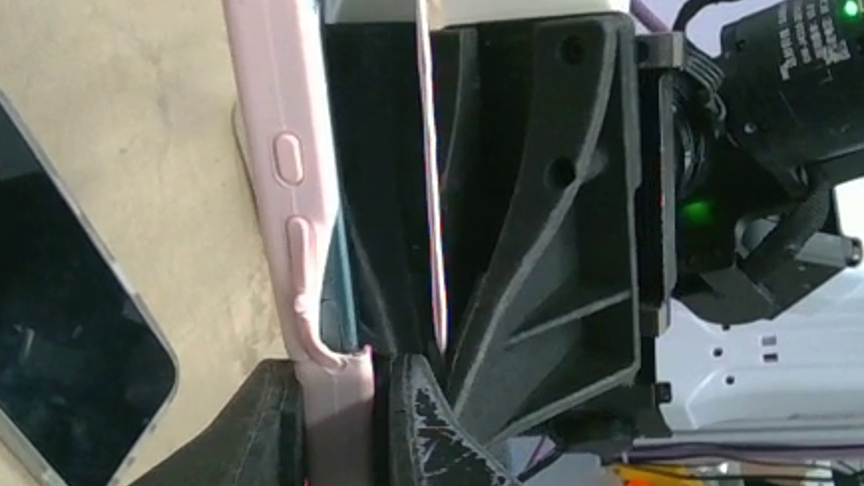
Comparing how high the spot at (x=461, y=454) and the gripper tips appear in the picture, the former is lower.
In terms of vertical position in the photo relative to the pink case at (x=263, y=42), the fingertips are further down.
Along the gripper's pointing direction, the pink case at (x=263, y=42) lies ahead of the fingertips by 0.9 centimetres.
